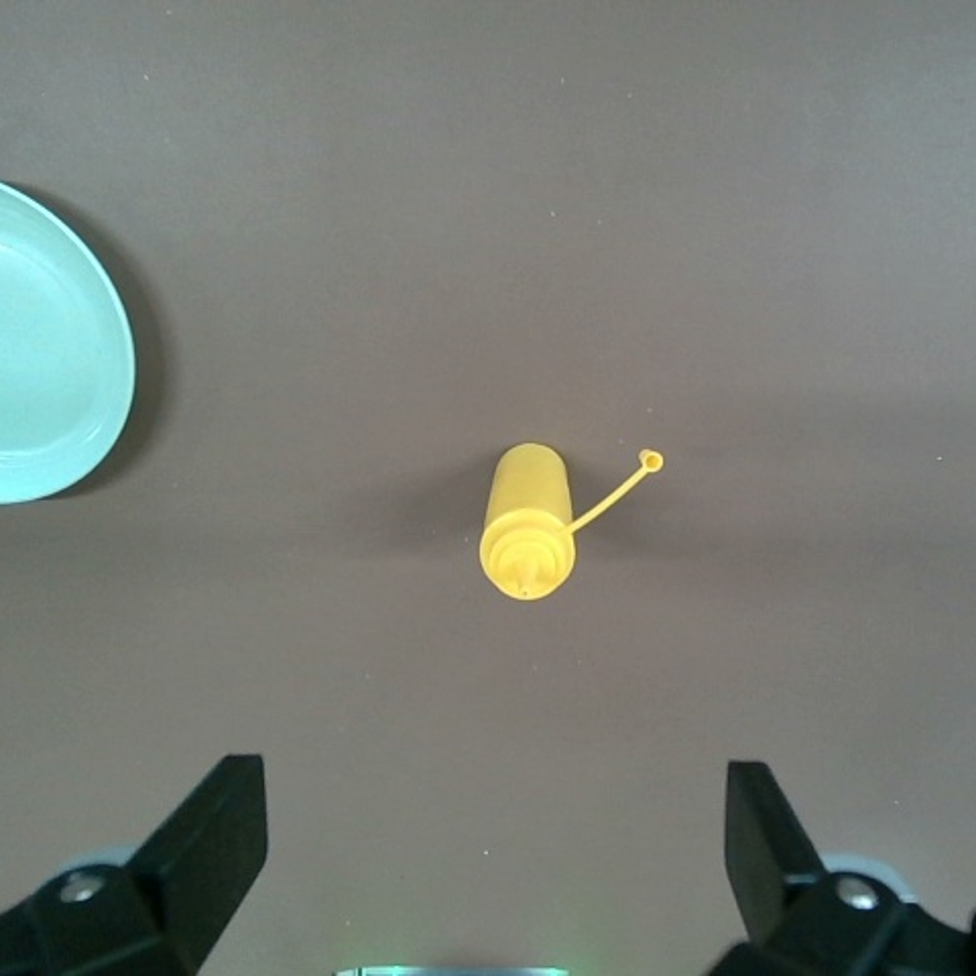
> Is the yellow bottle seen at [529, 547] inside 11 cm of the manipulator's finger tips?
No.
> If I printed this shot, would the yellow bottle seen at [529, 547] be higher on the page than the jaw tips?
Yes.
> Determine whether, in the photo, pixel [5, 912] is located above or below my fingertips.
Below.
